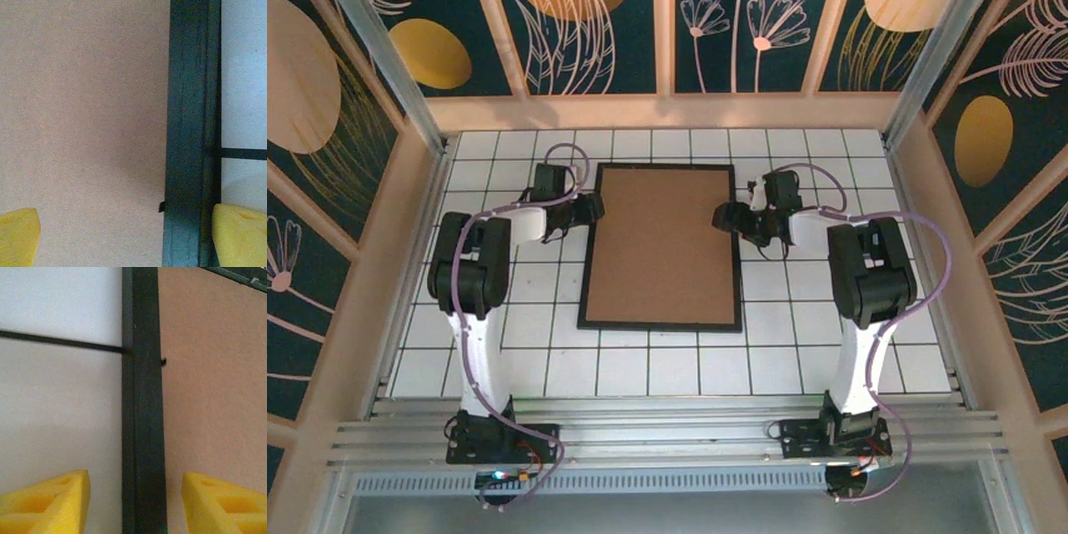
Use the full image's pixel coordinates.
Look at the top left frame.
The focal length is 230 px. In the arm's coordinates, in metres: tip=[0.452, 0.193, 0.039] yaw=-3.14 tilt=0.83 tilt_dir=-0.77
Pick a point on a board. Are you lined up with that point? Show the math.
Board: at (48, 106)
Going straight down, the gripper lands at: (153, 207)
Error right in the image: about -0.080 m
Error up in the image: about 0.059 m
Image right, in the arm's axes = (cos(yaw), sin(yaw)) = (cos(-3.14), sin(-3.14)) = (-1.000, -0.002)
Image up, in the arm's axes = (-sin(yaw), cos(yaw)) = (0.002, -1.000)
Move = error right * image right + error up * image up = -0.080 * (-1.000, -0.002) + 0.059 * (0.002, -1.000) = (0.080, -0.059) m
Goal = tip + move = (0.452, 0.193) + (0.080, -0.059) = (0.532, 0.134) m
Distance to move = sqrt(0.080^2 + (-0.059)^2) = 0.099 m
Lined up (within 0.02 m)? 0.099 >= 0.02, so no
